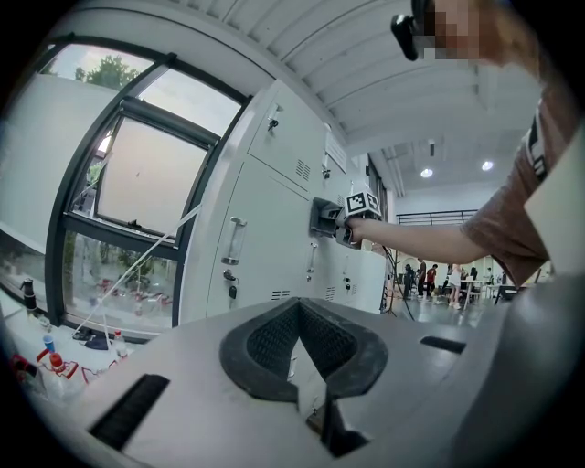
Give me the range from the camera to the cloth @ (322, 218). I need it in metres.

0.487 metres or so.

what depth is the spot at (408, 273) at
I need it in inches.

149.6 inches.

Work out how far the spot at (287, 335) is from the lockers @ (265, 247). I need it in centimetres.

Somewhere around 28.8 centimetres.

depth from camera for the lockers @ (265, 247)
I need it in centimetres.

Estimated at 36.4 centimetres.

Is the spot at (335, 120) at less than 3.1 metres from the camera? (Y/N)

Y

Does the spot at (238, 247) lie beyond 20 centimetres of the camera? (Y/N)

Y

